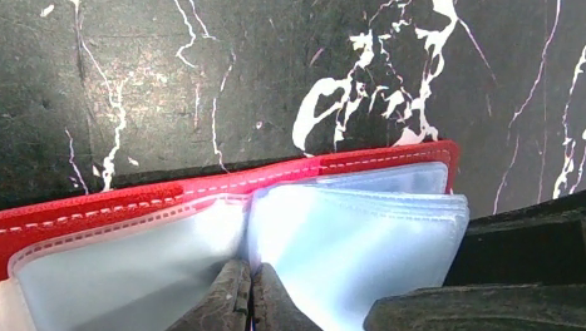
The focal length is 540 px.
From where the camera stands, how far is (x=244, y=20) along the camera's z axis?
0.125 m

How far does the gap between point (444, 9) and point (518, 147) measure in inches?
2.96

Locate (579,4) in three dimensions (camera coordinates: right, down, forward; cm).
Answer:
(10.0, -5.6, 20.0)

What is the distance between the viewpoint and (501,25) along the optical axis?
17.8 centimetres

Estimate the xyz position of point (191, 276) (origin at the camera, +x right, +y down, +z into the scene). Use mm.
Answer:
(-25, 28, 132)

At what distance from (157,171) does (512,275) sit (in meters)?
0.106

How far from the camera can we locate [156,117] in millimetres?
120

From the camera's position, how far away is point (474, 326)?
0.129 metres

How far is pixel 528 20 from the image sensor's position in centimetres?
18.6

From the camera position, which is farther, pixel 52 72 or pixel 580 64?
pixel 580 64

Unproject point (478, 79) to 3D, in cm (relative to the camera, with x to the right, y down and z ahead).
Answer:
(6.0, -2.7, 18.2)

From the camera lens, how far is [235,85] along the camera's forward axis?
0.129 meters

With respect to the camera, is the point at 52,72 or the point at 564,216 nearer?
the point at 52,72

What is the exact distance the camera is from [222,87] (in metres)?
0.127

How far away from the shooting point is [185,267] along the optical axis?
13.1cm

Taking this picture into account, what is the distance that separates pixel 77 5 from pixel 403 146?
0.341ft

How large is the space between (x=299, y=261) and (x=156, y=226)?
0.146 ft

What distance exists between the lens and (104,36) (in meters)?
0.107

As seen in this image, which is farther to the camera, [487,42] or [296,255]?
[487,42]

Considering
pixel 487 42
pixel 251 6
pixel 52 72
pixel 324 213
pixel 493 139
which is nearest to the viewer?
pixel 52 72

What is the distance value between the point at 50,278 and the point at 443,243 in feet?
0.355

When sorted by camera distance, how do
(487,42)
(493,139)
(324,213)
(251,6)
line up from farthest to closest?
(493,139)
(487,42)
(324,213)
(251,6)
